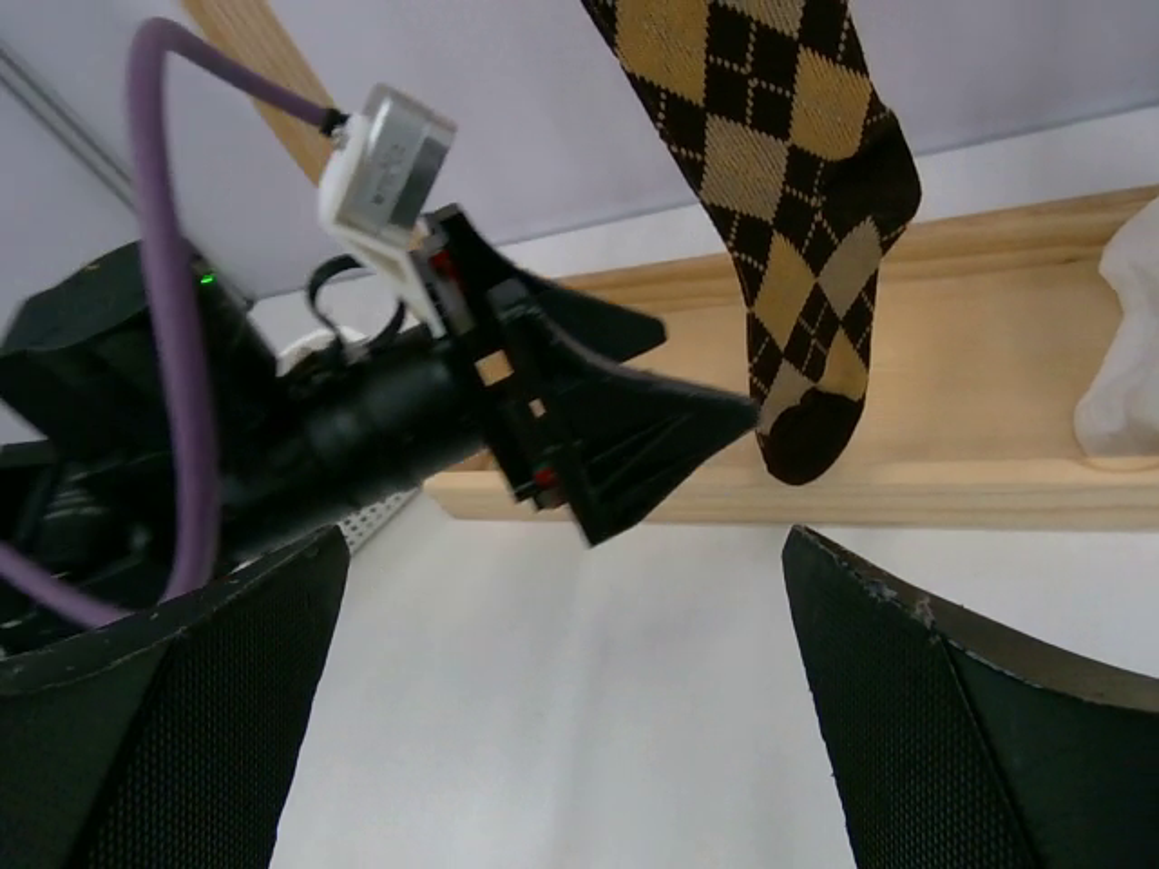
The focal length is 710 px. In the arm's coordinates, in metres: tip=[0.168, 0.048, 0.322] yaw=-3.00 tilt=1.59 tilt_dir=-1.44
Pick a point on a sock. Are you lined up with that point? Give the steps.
Sock: at (754, 89)
Spot straight below the gripper: (799, 845)
Error right in the picture ≈ 0.069 m, ignoring height (the point only appears left of the landing spot because of the viewpoint)
Error up in the picture ≈ 0.174 m
Picture right, in the arm's axes = (cos(yaw), sin(yaw)) = (cos(-3.00), sin(-3.00)) = (-0.990, -0.141)
Picture up, in the arm's axes = (-sin(yaw), cos(yaw)) = (0.141, -0.990)
Move = error right × picture right + error up × picture up = 0.069 × (-0.990, -0.141) + 0.174 × (0.141, -0.990) = (-0.044, -0.182) m
New position = tip + move = (0.168, 0.048) + (-0.044, -0.182) = (0.124, -0.134) m
Length of the move = √((-0.044)² + (-0.182)²) = 0.187 m
Lined up (within 0.02 m)? 0.187 ≥ 0.02, so no
